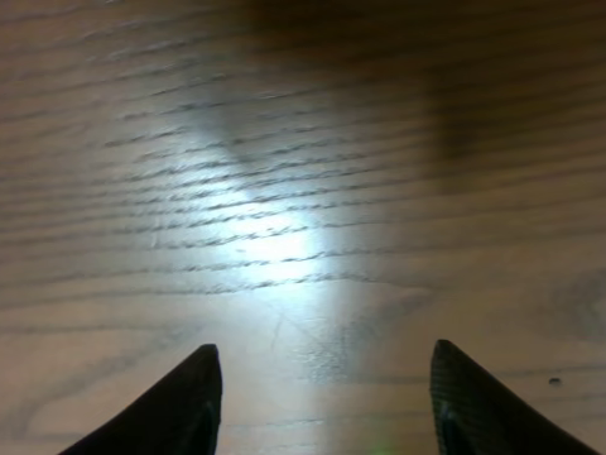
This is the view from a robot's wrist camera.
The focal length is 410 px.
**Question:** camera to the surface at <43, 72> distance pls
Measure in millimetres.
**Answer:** That's 105 millimetres.

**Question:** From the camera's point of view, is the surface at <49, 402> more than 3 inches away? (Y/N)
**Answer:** Y.

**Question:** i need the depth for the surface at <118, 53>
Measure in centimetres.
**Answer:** Depth: 10.2 centimetres.

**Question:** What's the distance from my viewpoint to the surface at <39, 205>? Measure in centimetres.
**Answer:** It's about 12.4 centimetres away.

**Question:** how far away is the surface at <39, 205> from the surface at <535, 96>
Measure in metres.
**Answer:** Around 0.146 metres, point to point.

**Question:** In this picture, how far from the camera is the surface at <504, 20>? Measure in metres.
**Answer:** About 0.099 metres from the camera.

